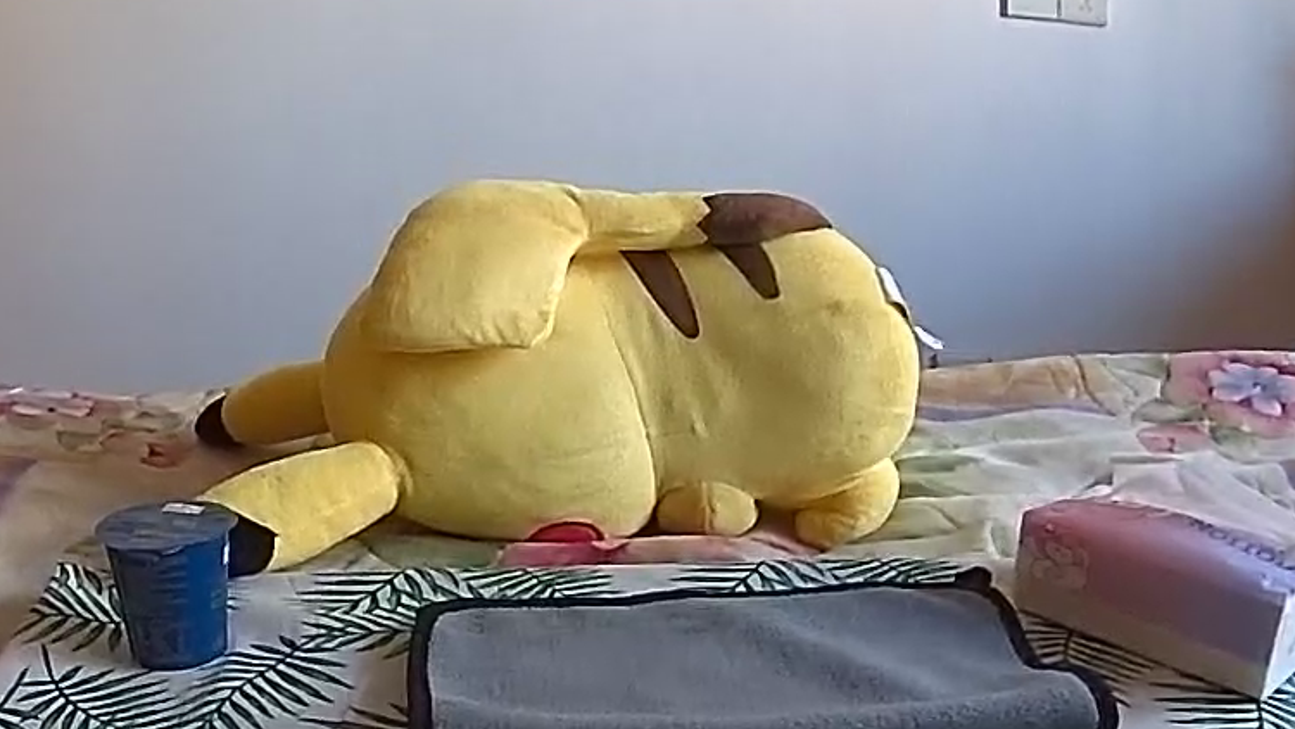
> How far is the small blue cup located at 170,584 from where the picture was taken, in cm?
Depth: 56.1 cm.
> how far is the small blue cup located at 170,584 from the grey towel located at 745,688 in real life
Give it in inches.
Somewhere around 10.2 in.
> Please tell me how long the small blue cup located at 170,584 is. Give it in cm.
7.8 cm.
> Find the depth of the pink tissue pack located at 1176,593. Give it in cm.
56.8 cm from the camera.
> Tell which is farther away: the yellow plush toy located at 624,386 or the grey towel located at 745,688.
It's the yellow plush toy.
